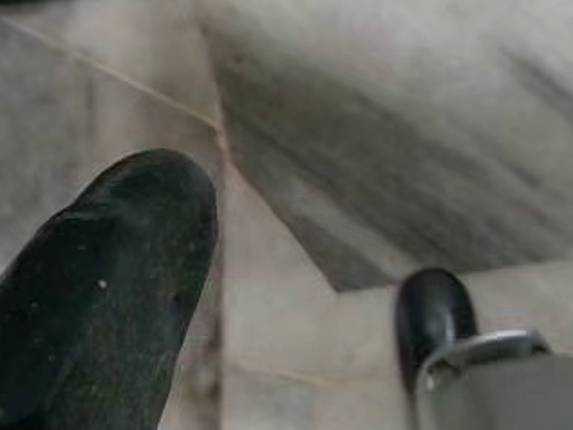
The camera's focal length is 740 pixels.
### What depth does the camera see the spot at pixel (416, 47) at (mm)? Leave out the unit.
639

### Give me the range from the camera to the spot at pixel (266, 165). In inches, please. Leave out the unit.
25.8

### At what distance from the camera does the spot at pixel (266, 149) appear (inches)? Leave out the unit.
25.8

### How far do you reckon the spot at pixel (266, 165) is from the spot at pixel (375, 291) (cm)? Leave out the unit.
14.5

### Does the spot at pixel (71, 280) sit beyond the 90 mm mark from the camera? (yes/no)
no

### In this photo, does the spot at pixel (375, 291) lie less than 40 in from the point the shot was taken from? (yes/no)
yes

